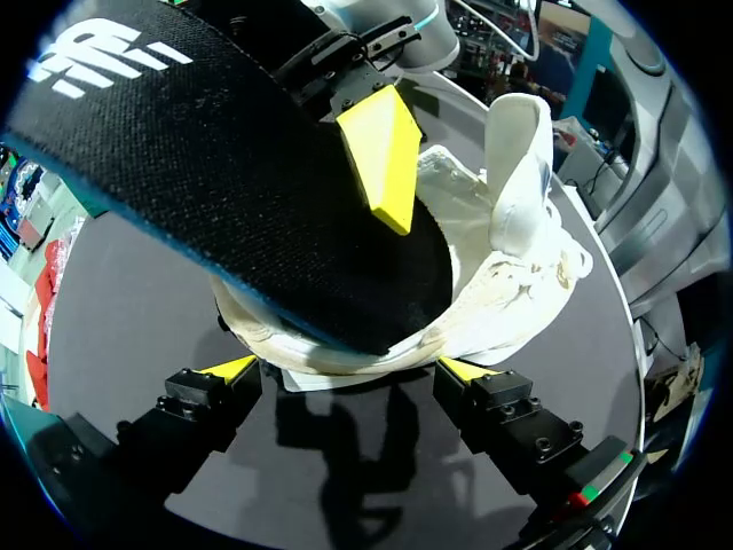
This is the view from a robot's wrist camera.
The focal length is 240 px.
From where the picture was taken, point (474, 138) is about 13.3 inches away.
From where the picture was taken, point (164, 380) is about 6.0 inches away.
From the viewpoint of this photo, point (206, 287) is 7.9 inches away.
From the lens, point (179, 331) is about 7.0 inches away.
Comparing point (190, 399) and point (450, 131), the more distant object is point (450, 131).
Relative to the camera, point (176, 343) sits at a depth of 6.8 inches.
